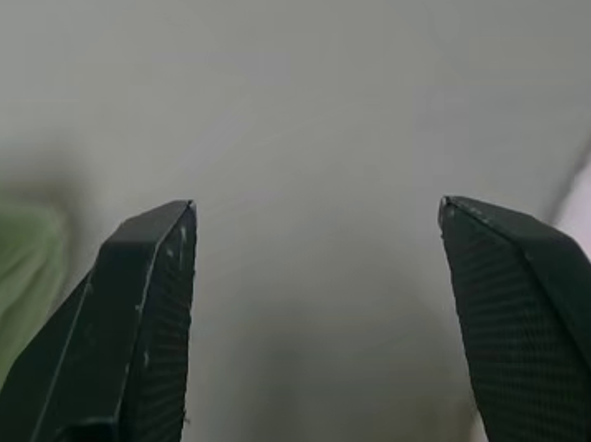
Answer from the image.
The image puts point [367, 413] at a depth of 15.7 cm.
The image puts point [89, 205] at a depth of 20.9 cm.
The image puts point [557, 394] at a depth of 7.1 cm.
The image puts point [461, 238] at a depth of 10.3 cm.
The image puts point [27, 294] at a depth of 17.2 cm.
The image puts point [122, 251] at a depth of 7.9 cm.
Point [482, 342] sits 9.4 cm from the camera.
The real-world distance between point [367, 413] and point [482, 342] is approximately 7.0 cm.
